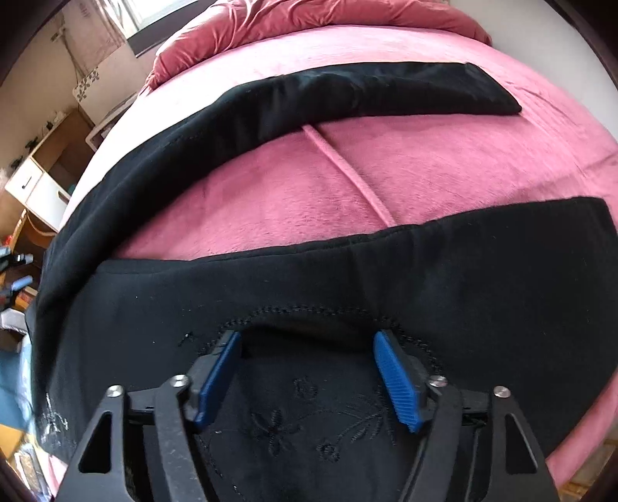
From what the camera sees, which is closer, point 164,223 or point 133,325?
point 133,325

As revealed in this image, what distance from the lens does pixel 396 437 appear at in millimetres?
82

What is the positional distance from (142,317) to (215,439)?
3.49 inches

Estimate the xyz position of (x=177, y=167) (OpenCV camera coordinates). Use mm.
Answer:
(-117, -92, 182)

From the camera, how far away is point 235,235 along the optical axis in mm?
164

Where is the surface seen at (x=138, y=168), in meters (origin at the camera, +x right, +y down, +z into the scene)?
(-0.158, -0.095, 0.171)

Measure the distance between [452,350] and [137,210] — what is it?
266mm

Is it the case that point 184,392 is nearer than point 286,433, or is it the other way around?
point 184,392

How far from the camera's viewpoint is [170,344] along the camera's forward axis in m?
0.117

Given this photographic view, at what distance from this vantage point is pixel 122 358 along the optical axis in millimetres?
119

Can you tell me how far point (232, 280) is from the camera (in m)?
0.123

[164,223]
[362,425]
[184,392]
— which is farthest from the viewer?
[164,223]

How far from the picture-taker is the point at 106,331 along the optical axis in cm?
13.1

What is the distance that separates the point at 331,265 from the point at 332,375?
0.171ft

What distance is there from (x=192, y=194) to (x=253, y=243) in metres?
0.093

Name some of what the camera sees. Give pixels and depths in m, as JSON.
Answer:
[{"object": "black knit pants", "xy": [386, 270], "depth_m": 0.112}]

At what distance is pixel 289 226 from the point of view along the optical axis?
15.7 centimetres

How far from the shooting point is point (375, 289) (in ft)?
0.364
